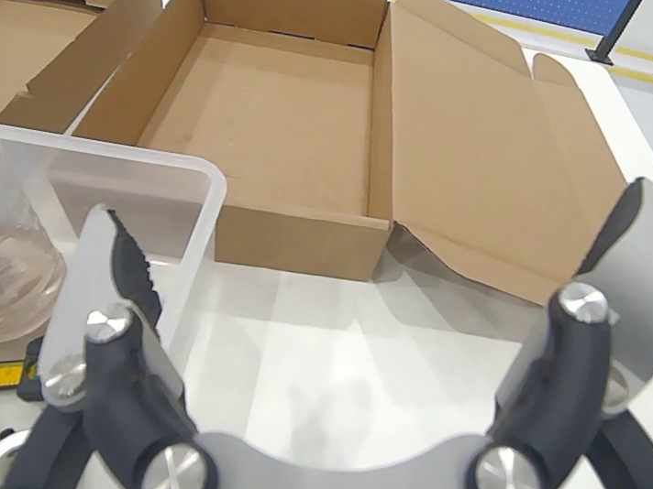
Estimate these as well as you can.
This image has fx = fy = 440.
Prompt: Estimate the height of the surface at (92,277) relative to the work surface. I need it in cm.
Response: Approx. 19.0 centimetres.

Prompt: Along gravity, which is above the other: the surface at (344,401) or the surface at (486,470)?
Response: The surface at (486,470).

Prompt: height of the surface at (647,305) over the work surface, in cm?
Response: Approx. 22.0 centimetres.

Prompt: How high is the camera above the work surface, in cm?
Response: Approx. 28.0 centimetres.

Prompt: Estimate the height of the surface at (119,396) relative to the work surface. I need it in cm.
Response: Approx. 20.4 centimetres.

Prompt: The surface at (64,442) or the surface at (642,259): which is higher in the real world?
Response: The surface at (642,259).

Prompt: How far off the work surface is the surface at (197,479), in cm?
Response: Approx. 21.3 centimetres.

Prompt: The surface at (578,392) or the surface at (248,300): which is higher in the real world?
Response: The surface at (578,392).

